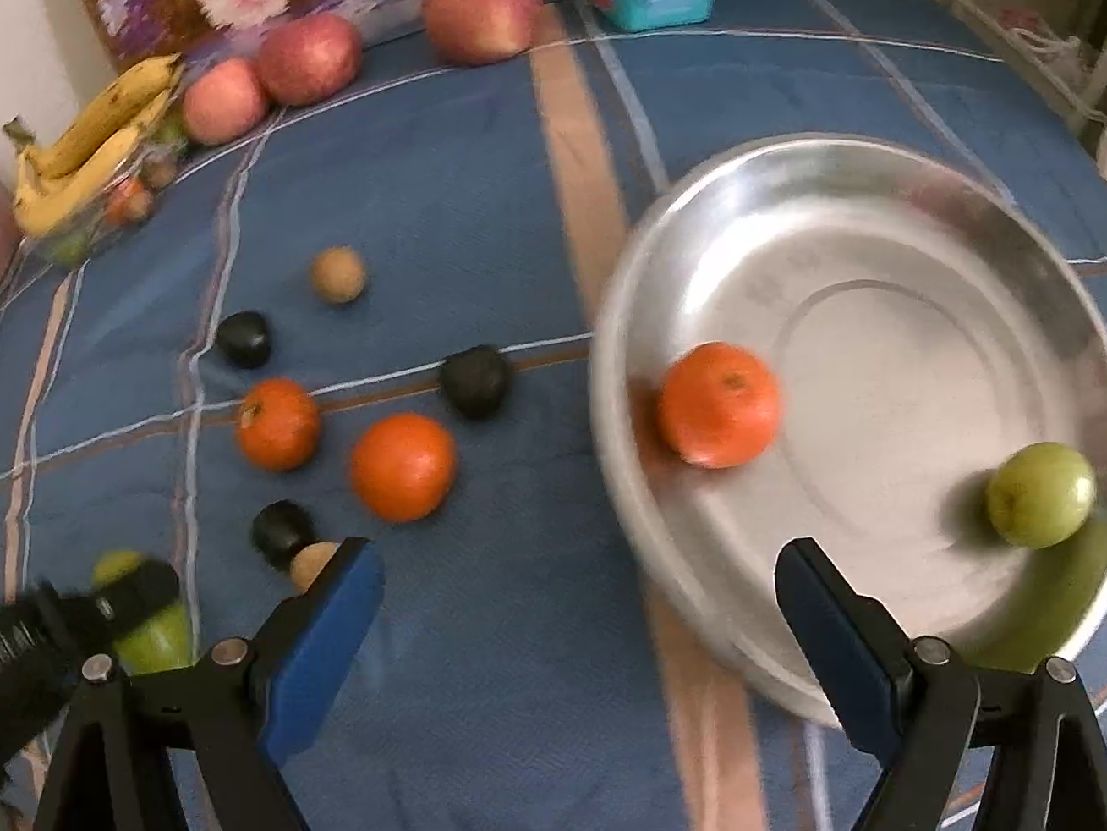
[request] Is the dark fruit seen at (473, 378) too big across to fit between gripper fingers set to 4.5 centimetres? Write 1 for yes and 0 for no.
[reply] 0
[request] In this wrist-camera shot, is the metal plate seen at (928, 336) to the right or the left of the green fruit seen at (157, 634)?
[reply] Right
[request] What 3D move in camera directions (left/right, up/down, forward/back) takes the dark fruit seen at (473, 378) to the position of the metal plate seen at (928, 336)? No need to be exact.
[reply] Right: 19 centimetres, up: 2 centimetres, forward: 1 centimetre
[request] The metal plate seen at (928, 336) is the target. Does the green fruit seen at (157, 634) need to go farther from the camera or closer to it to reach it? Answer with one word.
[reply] Farther
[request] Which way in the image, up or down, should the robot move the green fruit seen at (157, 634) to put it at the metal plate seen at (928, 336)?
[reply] Up
